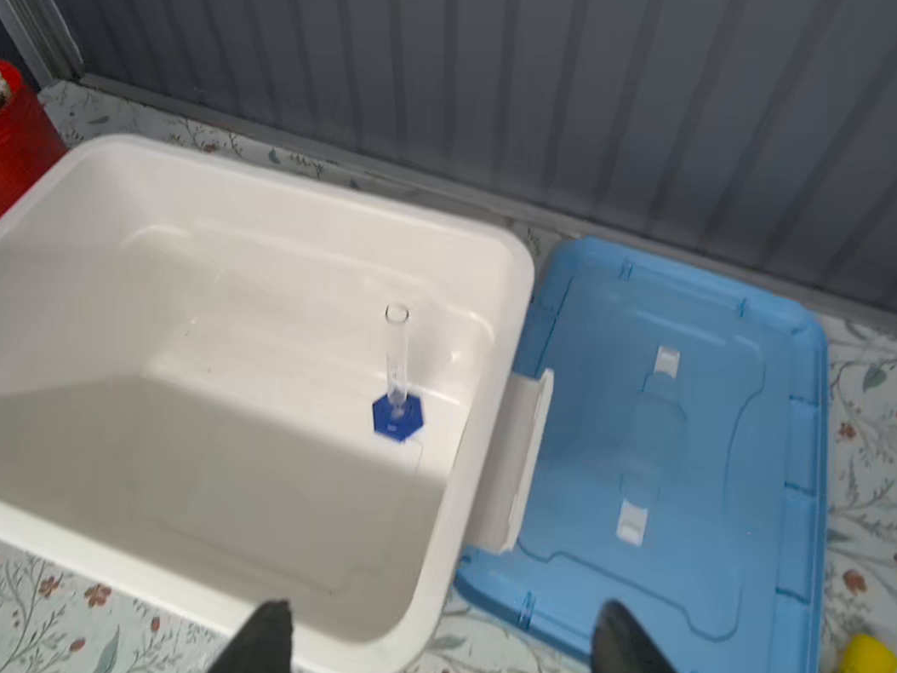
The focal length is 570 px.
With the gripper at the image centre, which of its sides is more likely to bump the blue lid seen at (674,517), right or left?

right

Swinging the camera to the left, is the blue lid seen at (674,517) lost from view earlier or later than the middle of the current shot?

earlier

